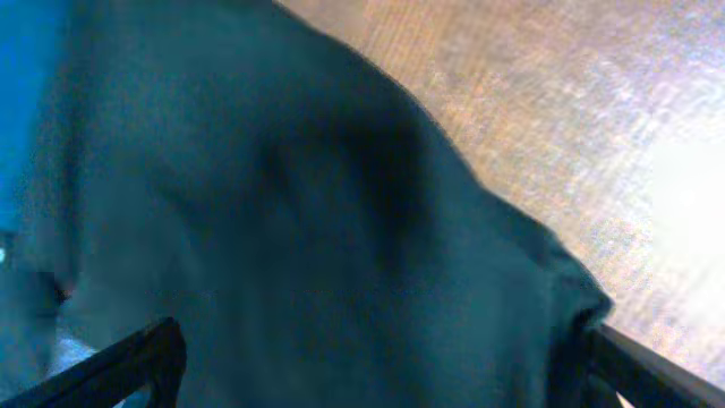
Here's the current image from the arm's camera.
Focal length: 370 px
to reach the blurred dark cloth at [283, 227] the gripper should move how much each direction in its frame
Report lengths in cm.
Left: 2.8 cm, up: 0.7 cm, forward: 4.7 cm
